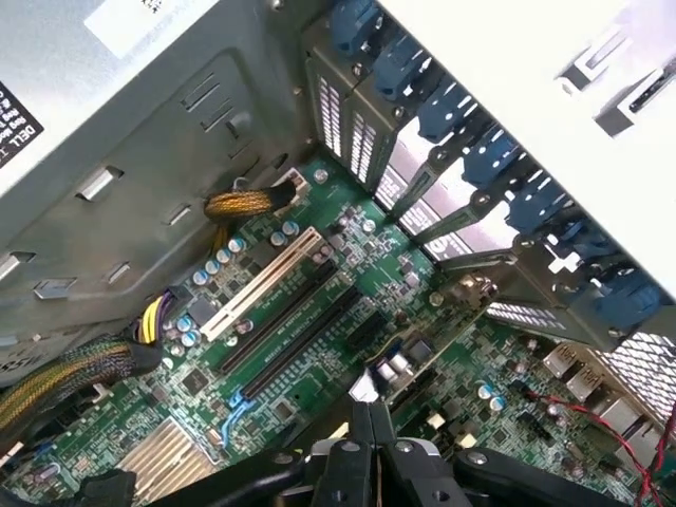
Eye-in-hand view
| range the spot at pixel (413, 420) to the spot at pixel (198, 256) (inches) | 6.2 |
| greater camera distance (the spot at pixel (323, 346), the spot at pixel (392, 145)) | spot at pixel (323, 346) |
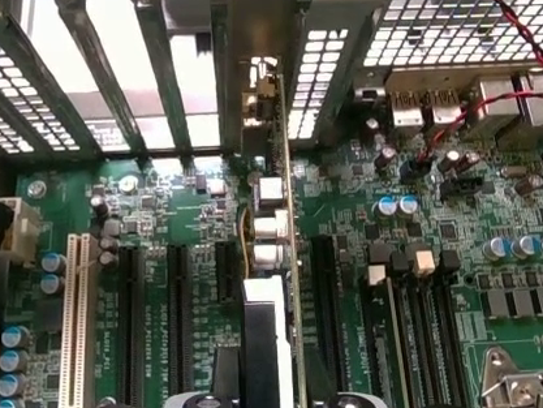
| range the spot at pixel (483, 110) to the spot at pixel (91, 215) (inches) | 6.9 |
| greater camera distance (the spot at pixel (136, 292), the spot at pixel (167, 85)) | spot at pixel (136, 292) |
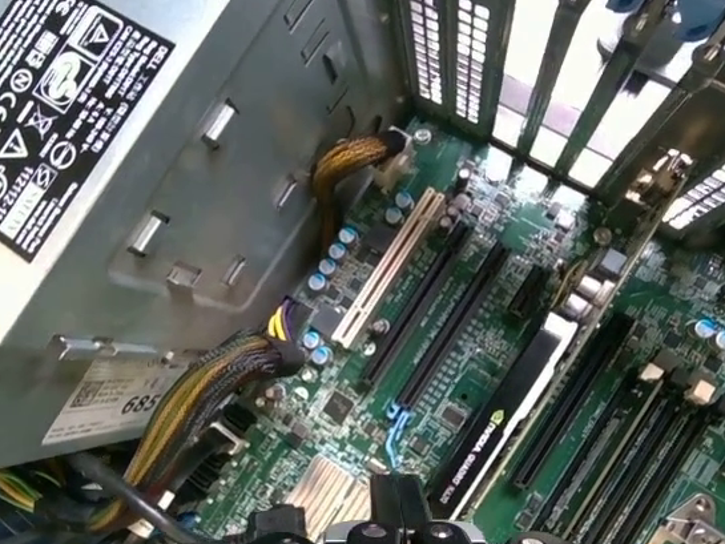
| range the spot at pixel (76, 225) to the spot at pixel (536, 194) (inches) | 8.0 |
| greater camera distance (the spot at pixel (519, 438), the spot at pixel (252, 426)) | spot at pixel (252, 426) |
